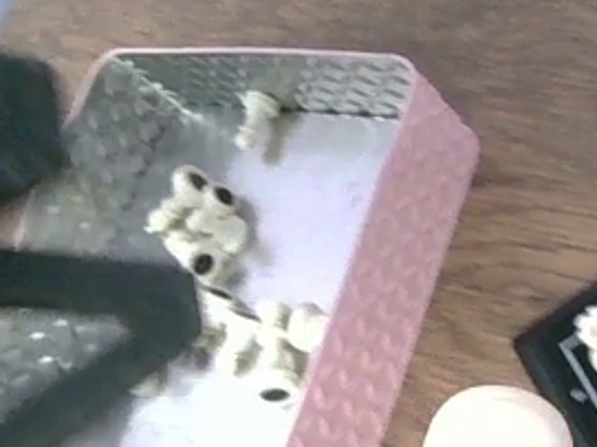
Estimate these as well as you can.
<question>Along the viewing direction, how far away is point (291,346)?
A: 27.2 inches B: 5.9 inches C: 2.7 inches D: 12.6 inches</question>
<answer>D</answer>
<question>Along the viewing direction, how far away is point (338,296)?
A: 71.4 inches B: 10.6 inches C: 37.9 inches D: 20.1 inches</question>
<answer>B</answer>
<question>Along the viewing direction, how far away is point (595,382)?
A: 4.8 inches B: 18.7 inches C: 37.0 inches D: 9.5 inches</question>
<answer>D</answer>
<question>Along the viewing direction, how far away is point (417,91)?
A: 23.0 inches B: 16.2 inches C: 11.4 inches</question>
<answer>C</answer>
<question>Along the viewing direction, how far away is point (177,344)?
A: 6.4 inches B: 1.9 inches C: 3.5 inches D: 1.0 inches</question>
<answer>A</answer>
<question>Along the viewing direction, how far away is point (595,437)?
A: 5.4 inches B: 9.3 inches</question>
<answer>B</answer>
